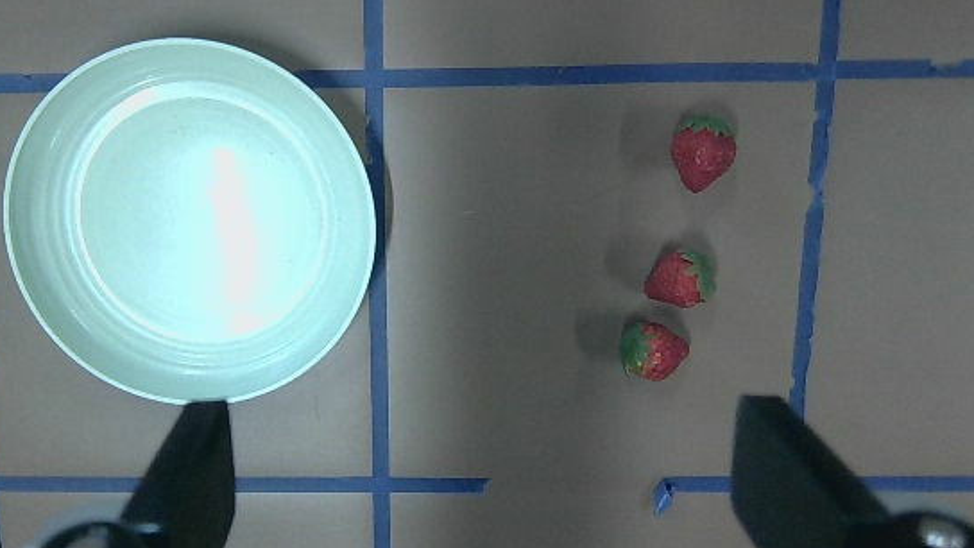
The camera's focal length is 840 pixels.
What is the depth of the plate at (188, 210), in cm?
44.8
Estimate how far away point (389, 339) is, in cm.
47.7
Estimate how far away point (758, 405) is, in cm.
14.0
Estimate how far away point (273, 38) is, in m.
0.445
